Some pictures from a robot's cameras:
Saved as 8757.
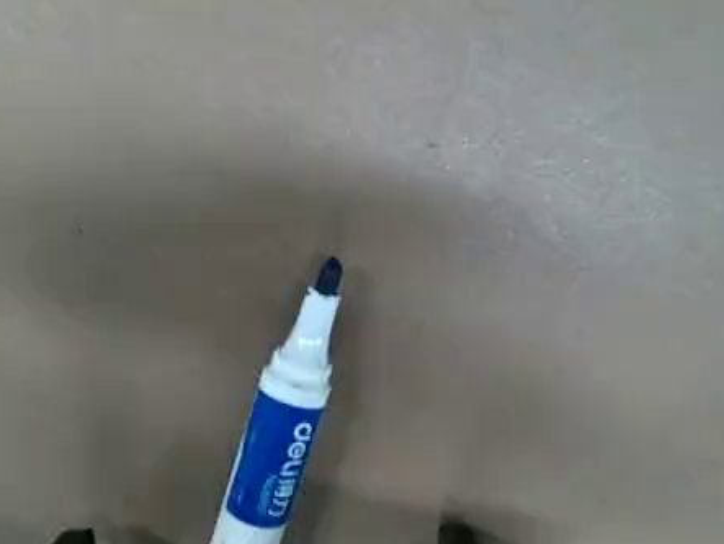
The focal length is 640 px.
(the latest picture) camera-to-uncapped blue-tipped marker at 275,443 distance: 12.9 centimeters
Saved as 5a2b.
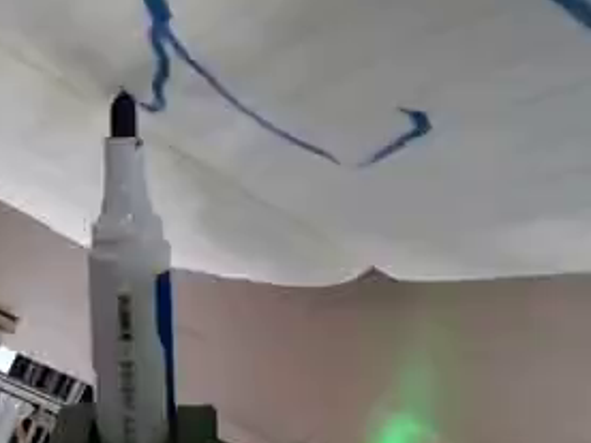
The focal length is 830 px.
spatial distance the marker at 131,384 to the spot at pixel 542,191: 7.1 centimeters
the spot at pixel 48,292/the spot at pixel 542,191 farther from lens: The spot at pixel 48,292
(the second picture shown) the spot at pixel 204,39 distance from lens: 11.4 centimeters
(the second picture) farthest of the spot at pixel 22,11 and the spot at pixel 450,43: The spot at pixel 22,11
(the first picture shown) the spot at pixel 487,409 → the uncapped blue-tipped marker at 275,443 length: 4.6 centimeters
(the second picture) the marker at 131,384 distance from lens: 13.7 centimeters
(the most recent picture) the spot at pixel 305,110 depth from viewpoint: 12.5 centimeters
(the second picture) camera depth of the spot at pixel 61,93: 15.2 centimeters
